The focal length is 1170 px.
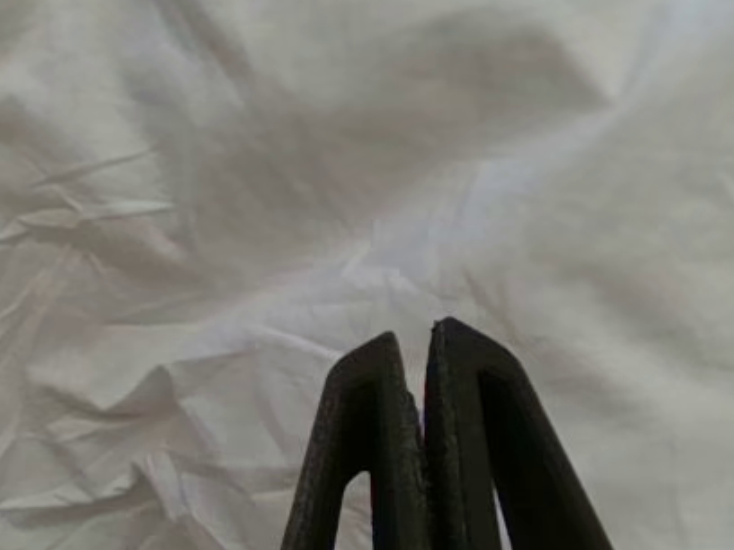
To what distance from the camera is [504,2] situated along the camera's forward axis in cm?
33.1

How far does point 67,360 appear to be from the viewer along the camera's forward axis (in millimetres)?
457

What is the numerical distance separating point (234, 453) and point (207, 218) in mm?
92

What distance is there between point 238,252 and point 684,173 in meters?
0.15

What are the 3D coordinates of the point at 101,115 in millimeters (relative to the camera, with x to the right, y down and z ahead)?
(-95, -56, 426)

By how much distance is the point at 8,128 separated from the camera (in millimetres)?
437

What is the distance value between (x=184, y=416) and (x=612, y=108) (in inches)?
6.68

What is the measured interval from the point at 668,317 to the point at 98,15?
232 mm

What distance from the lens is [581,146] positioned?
0.31 metres

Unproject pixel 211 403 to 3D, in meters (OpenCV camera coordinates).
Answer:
(-0.050, 0.041, 0.376)

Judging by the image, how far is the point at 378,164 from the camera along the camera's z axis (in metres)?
0.34

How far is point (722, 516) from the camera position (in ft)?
1.10

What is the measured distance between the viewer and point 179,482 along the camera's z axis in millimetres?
423

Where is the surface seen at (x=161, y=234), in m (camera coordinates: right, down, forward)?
(-0.075, -0.014, 0.434)

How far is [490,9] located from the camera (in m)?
0.33

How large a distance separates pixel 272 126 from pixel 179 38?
0.155ft

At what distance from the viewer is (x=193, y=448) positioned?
0.39 m
